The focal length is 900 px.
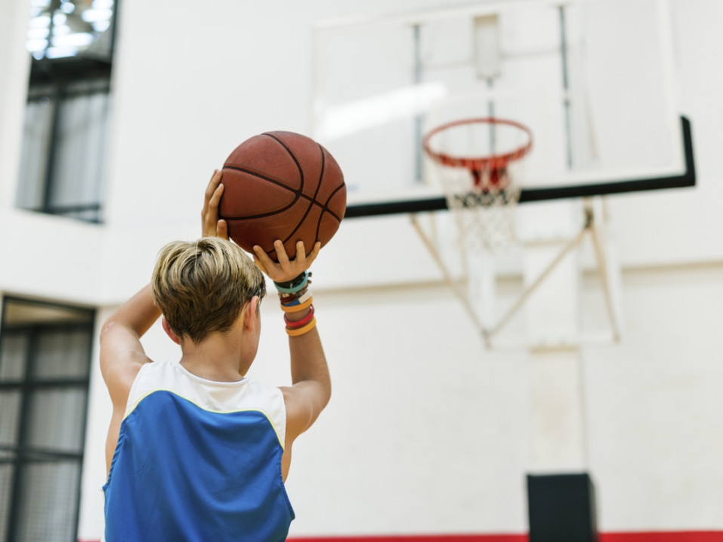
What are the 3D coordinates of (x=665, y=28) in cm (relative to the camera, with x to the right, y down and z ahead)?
(151, -121, 446)

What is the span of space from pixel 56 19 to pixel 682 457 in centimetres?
621

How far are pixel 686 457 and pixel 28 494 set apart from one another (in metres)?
4.74

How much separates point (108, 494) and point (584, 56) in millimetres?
4744

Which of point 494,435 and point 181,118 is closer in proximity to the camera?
point 494,435

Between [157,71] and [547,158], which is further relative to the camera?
[157,71]

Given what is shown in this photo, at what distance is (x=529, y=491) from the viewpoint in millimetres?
5096

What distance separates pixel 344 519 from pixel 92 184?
139 inches

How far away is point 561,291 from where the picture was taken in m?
5.48

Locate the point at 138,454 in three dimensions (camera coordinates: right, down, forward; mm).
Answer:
(-362, 298, 1461)

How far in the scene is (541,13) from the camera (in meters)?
5.58

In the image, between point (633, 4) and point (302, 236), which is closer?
point (302, 236)

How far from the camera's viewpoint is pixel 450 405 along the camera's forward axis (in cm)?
636

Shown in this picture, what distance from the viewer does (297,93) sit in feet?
23.8

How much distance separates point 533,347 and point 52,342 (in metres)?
3.96

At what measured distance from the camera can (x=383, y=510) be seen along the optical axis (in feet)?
20.6

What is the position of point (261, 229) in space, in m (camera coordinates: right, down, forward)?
(-0.22, -0.09, 2.00)

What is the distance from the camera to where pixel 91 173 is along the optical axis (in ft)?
25.0

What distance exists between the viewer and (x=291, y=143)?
2287 mm

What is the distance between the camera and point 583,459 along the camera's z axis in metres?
5.14

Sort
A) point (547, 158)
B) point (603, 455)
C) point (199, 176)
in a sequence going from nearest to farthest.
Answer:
point (547, 158)
point (603, 455)
point (199, 176)

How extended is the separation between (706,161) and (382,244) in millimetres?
2366

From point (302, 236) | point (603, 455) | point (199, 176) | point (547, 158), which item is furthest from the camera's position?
point (199, 176)
